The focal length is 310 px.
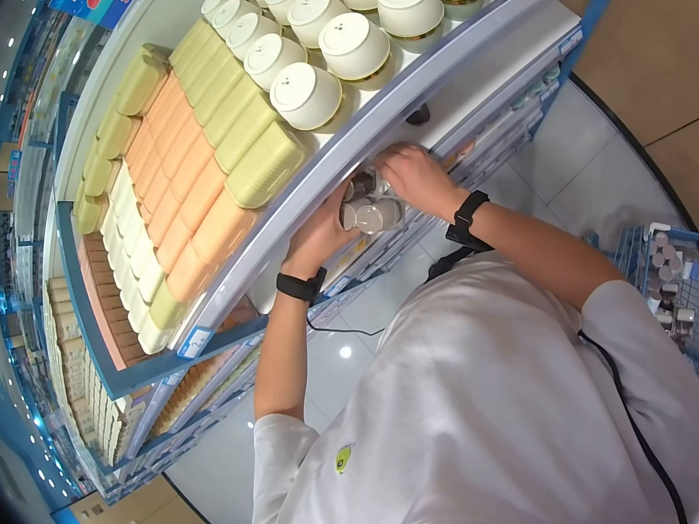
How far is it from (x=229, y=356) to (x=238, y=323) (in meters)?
0.190

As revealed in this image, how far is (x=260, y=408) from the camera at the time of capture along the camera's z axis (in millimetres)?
431

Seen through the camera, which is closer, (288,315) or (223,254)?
(223,254)

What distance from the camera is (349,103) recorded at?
28.4cm

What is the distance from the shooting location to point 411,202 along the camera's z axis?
1.472 feet

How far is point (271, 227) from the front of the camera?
1.150ft

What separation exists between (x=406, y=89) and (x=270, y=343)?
0.380m

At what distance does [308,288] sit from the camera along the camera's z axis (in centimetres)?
47.0

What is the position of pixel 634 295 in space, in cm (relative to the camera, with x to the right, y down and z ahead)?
(30.3, 4.3, 22.9)

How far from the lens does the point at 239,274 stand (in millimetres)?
386

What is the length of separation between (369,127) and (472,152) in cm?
58.8

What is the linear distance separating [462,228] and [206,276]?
1.167ft

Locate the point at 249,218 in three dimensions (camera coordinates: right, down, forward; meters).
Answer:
(-0.105, -0.044, 0.309)

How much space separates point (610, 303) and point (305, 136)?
0.378m

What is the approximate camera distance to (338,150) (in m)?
0.306

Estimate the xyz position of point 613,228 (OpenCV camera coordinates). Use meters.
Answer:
(1.396, -0.166, 1.209)

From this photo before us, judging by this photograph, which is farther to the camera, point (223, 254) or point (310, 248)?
point (310, 248)

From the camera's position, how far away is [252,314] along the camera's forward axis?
0.714m

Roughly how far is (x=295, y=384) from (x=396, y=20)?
18.69 inches

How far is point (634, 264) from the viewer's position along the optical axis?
0.686 m
